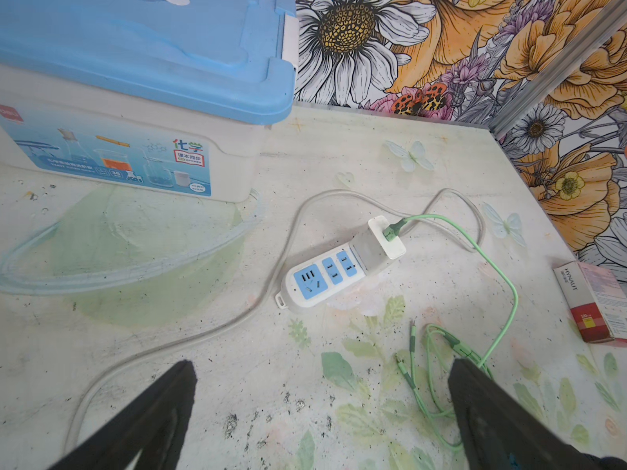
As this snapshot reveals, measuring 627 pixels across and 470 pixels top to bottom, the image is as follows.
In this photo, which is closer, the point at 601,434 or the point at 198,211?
the point at 198,211

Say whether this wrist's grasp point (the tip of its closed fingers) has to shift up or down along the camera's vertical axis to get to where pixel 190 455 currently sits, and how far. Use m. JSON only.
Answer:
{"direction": "down", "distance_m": 0.137}

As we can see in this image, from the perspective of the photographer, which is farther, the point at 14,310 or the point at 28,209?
the point at 28,209

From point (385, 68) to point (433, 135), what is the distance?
7.39 inches

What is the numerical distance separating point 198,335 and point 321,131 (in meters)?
0.385

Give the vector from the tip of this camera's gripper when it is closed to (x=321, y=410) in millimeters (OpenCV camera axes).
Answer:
(4, 130, 195)

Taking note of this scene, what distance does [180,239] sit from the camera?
33.2cm

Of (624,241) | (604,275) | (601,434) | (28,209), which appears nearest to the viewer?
(28,209)

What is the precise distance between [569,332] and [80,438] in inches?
27.32

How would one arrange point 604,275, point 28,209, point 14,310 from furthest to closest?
point 604,275 > point 28,209 > point 14,310

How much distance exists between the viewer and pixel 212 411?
26.6 cm

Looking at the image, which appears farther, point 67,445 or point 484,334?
point 484,334

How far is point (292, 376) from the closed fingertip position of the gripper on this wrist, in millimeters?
227

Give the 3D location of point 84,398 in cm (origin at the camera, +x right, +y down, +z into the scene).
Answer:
(-20.0, 13.4, 24.5)

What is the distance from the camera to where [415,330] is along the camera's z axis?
366mm

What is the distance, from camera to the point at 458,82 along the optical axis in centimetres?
62.1

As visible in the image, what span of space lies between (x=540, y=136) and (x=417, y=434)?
0.804m

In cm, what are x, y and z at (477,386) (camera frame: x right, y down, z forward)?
(5.1, 4.3, 8.0)

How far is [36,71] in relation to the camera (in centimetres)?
21.1

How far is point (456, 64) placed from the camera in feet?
1.893

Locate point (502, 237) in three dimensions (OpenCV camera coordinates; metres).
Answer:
(0.390, 0.005, 0.525)

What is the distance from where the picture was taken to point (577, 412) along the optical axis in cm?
38.6

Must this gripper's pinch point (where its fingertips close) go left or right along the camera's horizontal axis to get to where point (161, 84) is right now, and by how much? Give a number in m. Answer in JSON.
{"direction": "left", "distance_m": 0.122}

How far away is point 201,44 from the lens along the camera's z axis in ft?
0.784

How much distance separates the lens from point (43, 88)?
22.3cm

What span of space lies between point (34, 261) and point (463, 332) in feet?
1.741

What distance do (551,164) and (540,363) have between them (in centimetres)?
54.2
